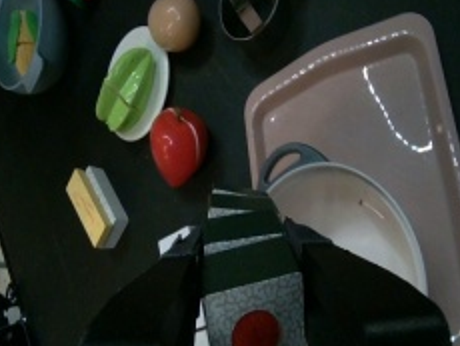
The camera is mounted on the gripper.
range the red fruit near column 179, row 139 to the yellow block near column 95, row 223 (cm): 14
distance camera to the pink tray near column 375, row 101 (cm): 25
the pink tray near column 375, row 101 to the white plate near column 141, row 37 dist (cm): 27
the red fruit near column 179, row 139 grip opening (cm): 5
